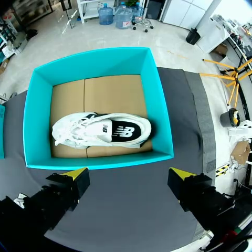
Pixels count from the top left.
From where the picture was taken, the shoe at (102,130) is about 256 mm away.
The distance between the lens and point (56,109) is 348 mm.
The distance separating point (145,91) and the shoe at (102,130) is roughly 203 mm.
